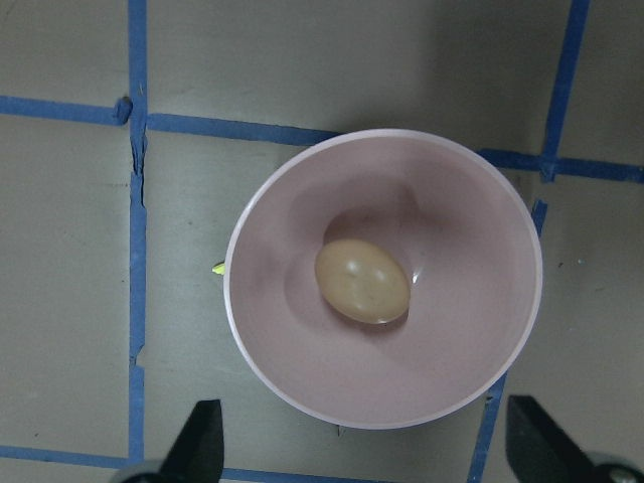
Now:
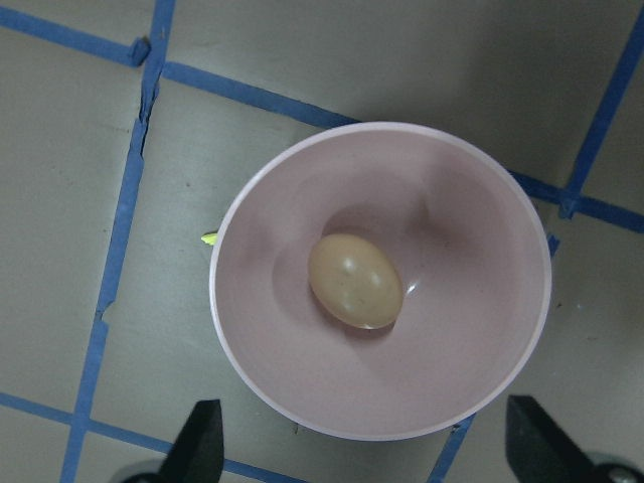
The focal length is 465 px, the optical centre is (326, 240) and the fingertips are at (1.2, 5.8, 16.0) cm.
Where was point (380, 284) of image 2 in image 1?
[385, 279]
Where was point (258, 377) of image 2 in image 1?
[289, 388]
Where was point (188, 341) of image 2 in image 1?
[220, 368]
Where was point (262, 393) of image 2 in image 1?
[295, 403]
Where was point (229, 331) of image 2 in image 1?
[254, 350]
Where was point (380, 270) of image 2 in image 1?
[383, 265]
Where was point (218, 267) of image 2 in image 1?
[231, 293]
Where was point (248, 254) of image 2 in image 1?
[257, 276]
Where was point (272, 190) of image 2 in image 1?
[267, 213]
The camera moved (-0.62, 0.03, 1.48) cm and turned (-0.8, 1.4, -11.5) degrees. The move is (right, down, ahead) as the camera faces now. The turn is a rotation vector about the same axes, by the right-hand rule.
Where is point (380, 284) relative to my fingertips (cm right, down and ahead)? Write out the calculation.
Match in image 1: (385, 279)
Lens distortion: small
Without the rotation = (385, 279) rotated by (0.8, -1.4, 11.5) degrees = (365, 282)
Shift in x = 365 − 380 = -15 px
Pixels from centre = 365 − 326 = 39 px
Depth = (focal length × move right − pixels from centre × move ahead) ÷ shift = (465 × (-0.62) − 39 × 1.48) ÷ (-15) = (-288.3 − 57.72) ÷ (-15) = -346.02 ÷ (-15) = 23.1 cm
Right of the camera = (x − centre x) × depth ÷ focal length = (380 − 326) × 23.1 ÷ 465 = 2.7 cm
Down from the camera = (y − centre y) × depth ÷ focal length = (284 − 240) × 23.1 ÷ 465 = 2.2 cm
Offset = (right, down, depth) − fingertips = (2.7, 2.2, 23.1) − (1.2, 5.8, 16.0) = (1.5, -3.6, 7.1) cm
If I closed now, would that point be between the fingertips? no
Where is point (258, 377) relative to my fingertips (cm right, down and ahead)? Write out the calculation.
Match in image 1: (289, 388)
Lens distortion: small
Without the rotation = (289, 388) rotated by (0.8, -1.4, 11.5) degrees = (250, 370)
Shift in x = 250 − 258 = -8 px, too small to triangulate
Estimated depth ≈ 21.4 cm
Right of the camera = (x − centre x) × depth ÷ focal length = (258 − 326) × 21.4 ÷ 465 = -3.1 cm
Down from the camera = (y − centre y) × depth ÷ focal length = (377 − 240) × 21.4 ÷ 465 = 6.3 cm
Offset = (right, down, depth) − fingertips = (-3.1, 6.3, 21.4) − (1.2, 5.8, 16.0) = (-4.3, 0.5, 5.4) cm
If I closed now, would that point be between the fingertips? no
